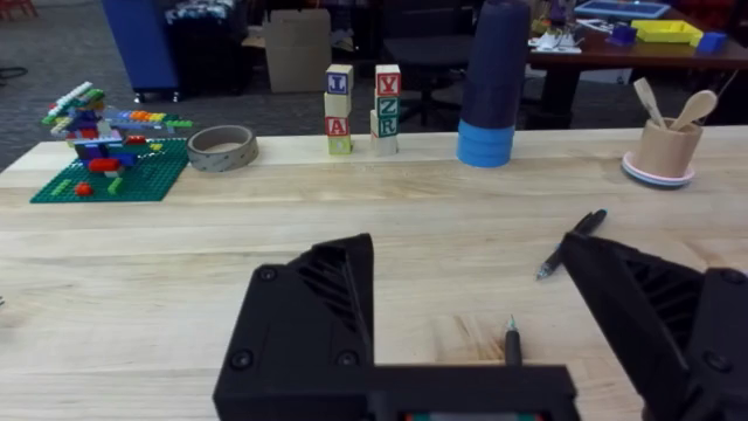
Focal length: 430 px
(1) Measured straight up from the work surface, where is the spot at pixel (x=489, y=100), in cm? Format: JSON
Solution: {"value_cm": 9.2}
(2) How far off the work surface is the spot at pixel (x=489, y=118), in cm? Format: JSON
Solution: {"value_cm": 7.0}
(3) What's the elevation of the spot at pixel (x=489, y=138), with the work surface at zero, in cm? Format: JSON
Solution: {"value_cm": 4.2}
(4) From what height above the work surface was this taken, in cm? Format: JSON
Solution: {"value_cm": 29.5}
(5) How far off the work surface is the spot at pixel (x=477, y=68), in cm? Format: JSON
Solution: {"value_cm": 12.6}
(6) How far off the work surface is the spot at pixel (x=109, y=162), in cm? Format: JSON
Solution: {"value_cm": 2.4}
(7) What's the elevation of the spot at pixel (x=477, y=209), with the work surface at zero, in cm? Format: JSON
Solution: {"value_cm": 0.0}
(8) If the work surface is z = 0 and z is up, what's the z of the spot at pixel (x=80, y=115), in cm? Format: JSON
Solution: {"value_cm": 8.6}
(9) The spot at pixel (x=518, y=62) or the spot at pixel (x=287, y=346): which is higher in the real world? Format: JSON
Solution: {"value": "spot at pixel (x=287, y=346)"}
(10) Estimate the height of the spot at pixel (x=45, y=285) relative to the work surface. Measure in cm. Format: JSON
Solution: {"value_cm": 0.0}
